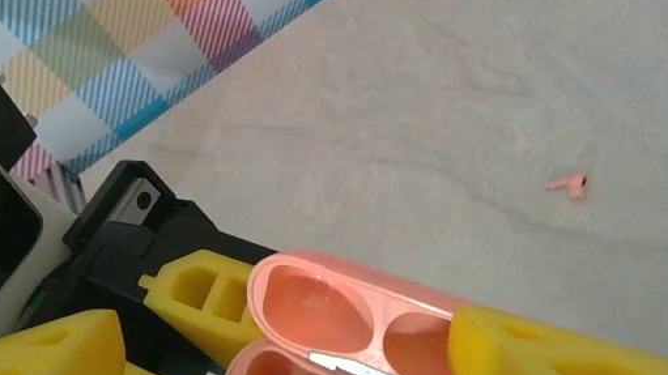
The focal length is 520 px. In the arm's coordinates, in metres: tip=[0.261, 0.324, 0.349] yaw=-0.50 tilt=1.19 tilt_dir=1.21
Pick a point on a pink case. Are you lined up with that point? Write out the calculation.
Pink case: at (314, 302)
Going straight down, the gripper lands at: (314, 362)
Offset right in the picture ≈ 0.002 m
Offset up in the picture ≈ 0.011 m
Picture right, in the arm's axes = (cos(yaw), sin(yaw)) = (cos(-0.50), sin(-0.50)) = (0.878, -0.479)
Picture up, in the arm's axes = (-sin(yaw), cos(yaw)) = (0.479, 0.878)
Move = offset right × picture right + offset up × picture up = 0.002 × (0.878, -0.479) + 0.011 × (0.479, 0.878) = (0.007, 0.009) m
Target = tip + move = (0.261, 0.324) + (0.007, 0.009) = (0.268, 0.333) m
Length of the move = √(0.007² + 0.009²) = 0.011 m
Lined up (within 0.02 m)? 0.011 < 0.02, so yes
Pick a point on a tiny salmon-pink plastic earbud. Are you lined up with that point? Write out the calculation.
Tiny salmon-pink plastic earbud: at (575, 184)
Going straight down, the gripper lands at: (314, 362)
Offset right in the picture ≈ 0.138 m
Offset up in the picture ≈ 0.211 m
Picture right, in the arm's axes = (cos(yaw), sin(yaw)) = (cos(-0.50), sin(-0.50)) = (0.878, -0.479)
Picture up, in the arm's axes = (-sin(yaw), cos(yaw)) = (0.479, 0.878)
Move = offset right × picture right + offset up × picture up = 0.138 × (0.878, -0.479) + 0.211 × (0.479, 0.878) = (0.222, 0.119) m
Target = tip + move = (0.261, 0.324) + (0.222, 0.119) = (0.483, 0.443) m
Length of the move = √(0.222² + 0.119²) = 0.252 m
Lined up (within 0.02 m)? 0.252 ≥ 0.02, so no
